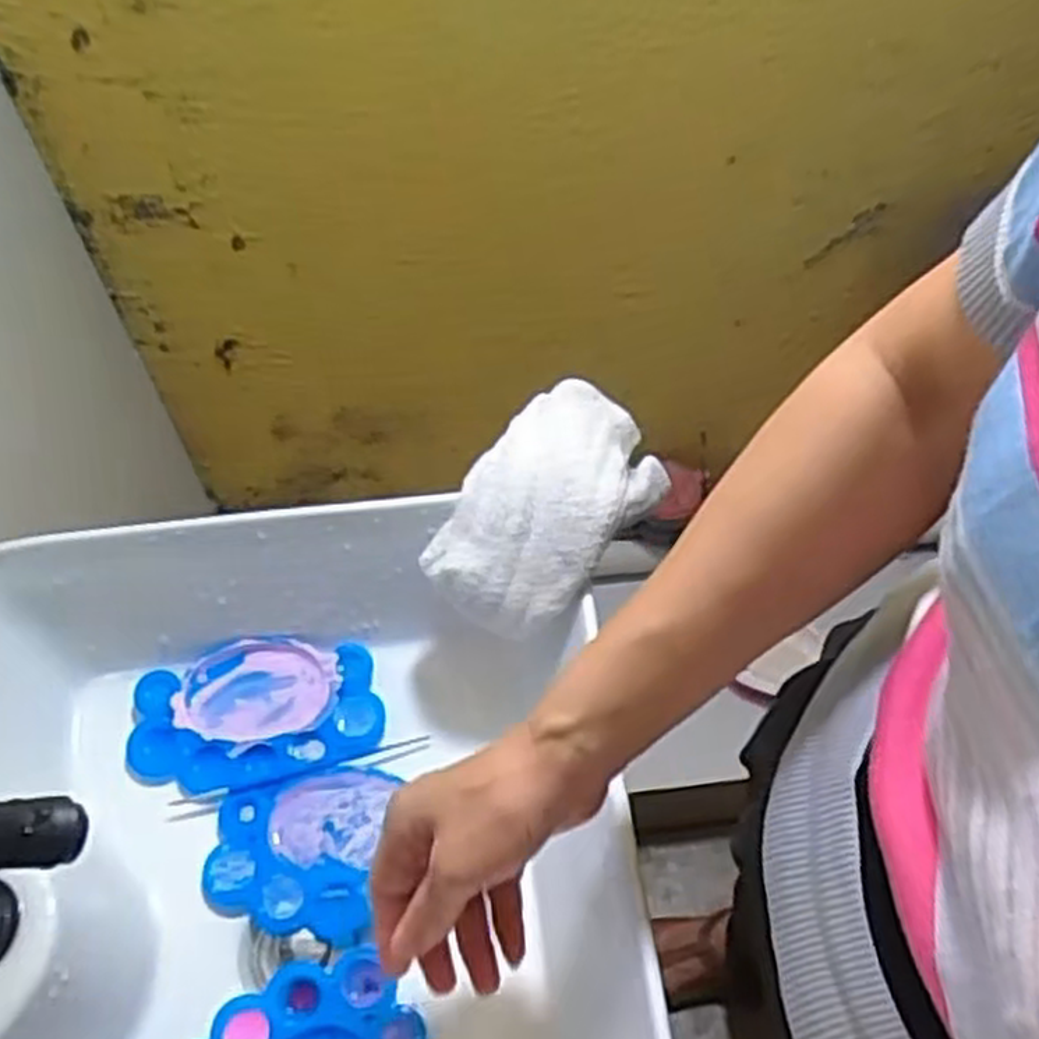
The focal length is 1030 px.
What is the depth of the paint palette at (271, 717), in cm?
66.5
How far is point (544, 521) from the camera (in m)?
0.595
